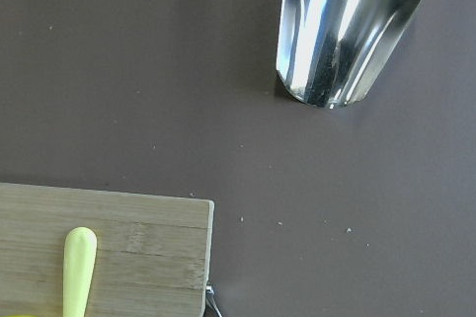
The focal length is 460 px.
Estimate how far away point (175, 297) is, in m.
0.333
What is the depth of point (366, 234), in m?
0.346
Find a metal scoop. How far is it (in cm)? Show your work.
Position in the image: (351, 16)
Edges: (281, 15), (405, 28)
Apparent size = √((405 − 281)² + (28 − 15)²) = 125 px
Real size ≈ 8.8 cm
Depth = focal length × real size ÷ apparent size = 460 × 8.8 ÷ 125 = 32.4 cm
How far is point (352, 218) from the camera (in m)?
0.347
